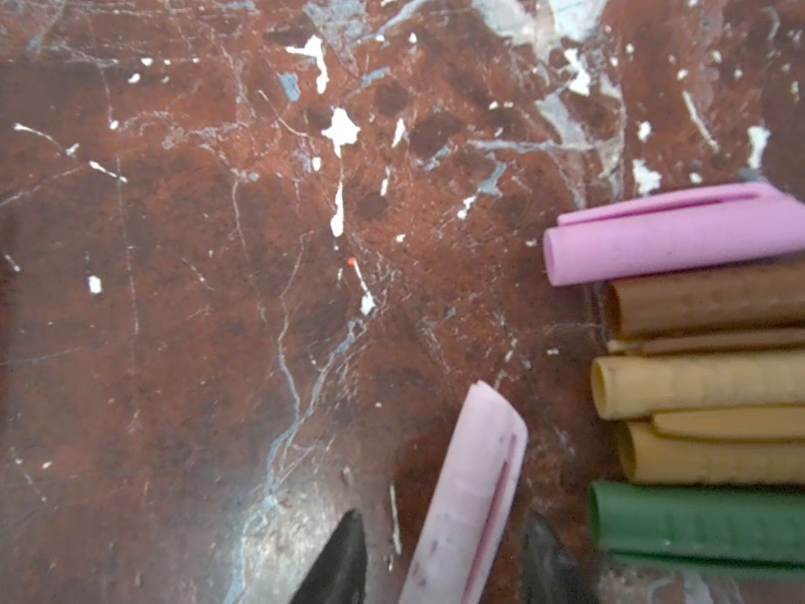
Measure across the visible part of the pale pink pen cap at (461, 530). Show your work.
Actual span ≈ 1.9 cm
Edge pixels: (425, 518), (499, 543)
Span in the image = √((499 − 425)² + (543 − 518)²) = 78 px
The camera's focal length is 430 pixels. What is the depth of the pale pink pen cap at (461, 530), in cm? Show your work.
Depth = focal length × actual span / span in the image = 430 × 1.9 / 78 = 10.5 cm
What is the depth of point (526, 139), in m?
0.116
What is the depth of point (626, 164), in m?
0.112
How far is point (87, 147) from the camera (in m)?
0.131
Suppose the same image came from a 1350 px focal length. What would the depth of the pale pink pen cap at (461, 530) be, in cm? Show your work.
Depth = focal length × actual span / span in the image = 1350 × 1.9 / 78 = 32.9 cm
